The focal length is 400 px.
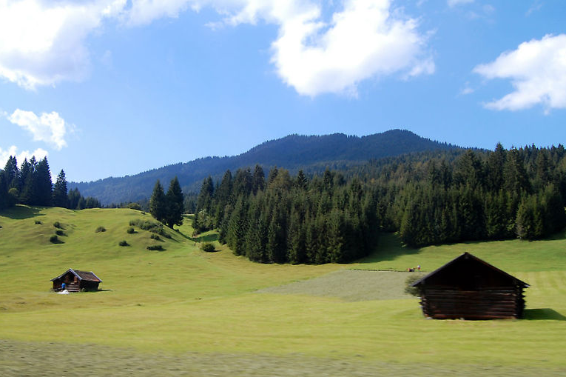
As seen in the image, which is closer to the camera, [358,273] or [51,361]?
[51,361]

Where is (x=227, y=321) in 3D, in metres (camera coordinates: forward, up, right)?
(32.64, -11.12, -4.63)

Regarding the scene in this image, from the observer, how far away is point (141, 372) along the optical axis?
14352 millimetres

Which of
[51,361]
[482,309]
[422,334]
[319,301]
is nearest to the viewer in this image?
[51,361]

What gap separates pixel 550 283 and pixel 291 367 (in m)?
55.2

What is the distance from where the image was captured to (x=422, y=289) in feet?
112

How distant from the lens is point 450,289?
3369 cm

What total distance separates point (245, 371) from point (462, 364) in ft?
30.2

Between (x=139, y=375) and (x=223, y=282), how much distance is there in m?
59.7

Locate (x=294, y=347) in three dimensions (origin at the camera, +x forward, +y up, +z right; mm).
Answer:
(21377, -8641, 625)

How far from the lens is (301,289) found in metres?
61.9

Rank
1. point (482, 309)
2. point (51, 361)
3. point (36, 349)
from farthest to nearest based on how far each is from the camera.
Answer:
point (482, 309), point (36, 349), point (51, 361)

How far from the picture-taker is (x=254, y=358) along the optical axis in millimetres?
18250

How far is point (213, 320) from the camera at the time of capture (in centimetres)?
3355

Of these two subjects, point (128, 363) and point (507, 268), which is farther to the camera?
point (507, 268)

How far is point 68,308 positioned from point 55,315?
387 inches

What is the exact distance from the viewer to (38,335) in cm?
2361

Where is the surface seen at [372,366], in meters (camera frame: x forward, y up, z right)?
(16.72, -7.48, 3.74)

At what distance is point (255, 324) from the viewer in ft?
103

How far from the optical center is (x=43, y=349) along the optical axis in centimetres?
1856

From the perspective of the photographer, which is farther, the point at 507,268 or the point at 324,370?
the point at 507,268

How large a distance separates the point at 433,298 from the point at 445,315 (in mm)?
1550

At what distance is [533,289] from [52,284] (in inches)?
2882
